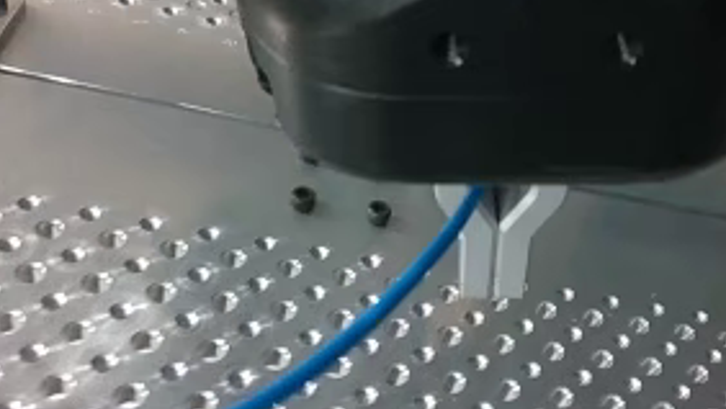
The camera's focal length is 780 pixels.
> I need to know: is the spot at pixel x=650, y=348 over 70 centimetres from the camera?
No.
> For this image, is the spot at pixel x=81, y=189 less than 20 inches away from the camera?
Yes.
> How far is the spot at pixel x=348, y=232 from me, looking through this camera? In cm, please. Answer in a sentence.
The spot at pixel x=348, y=232 appears at a camera distance of 30.4 centimetres.
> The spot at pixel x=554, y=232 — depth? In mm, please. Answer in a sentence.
In camera coordinates, the spot at pixel x=554, y=232 has a depth of 331 millimetres.
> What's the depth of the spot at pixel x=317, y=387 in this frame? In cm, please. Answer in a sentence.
The spot at pixel x=317, y=387 has a depth from the camera of 25.1 centimetres.
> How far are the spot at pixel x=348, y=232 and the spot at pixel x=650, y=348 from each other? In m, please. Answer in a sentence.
The 3D distance between the spot at pixel x=348, y=232 and the spot at pixel x=650, y=348 comes to 0.125 metres.
